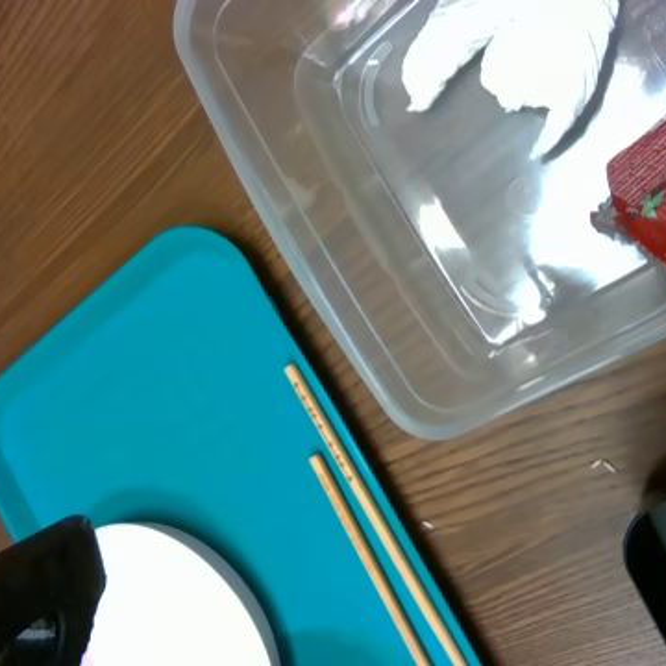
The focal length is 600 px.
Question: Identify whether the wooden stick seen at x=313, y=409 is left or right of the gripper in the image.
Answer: The lateral correction needed for the wooden stick seen at x=313, y=409 is to the left.

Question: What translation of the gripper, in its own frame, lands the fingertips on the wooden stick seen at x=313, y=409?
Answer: Measured from the fingertips in gripper coordinates, the wooden stick seen at x=313, y=409 lies 4.1 centimetres left, 10.7 centimetres down and 21.3 centimetres forward.

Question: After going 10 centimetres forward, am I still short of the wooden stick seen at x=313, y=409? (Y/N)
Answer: Y

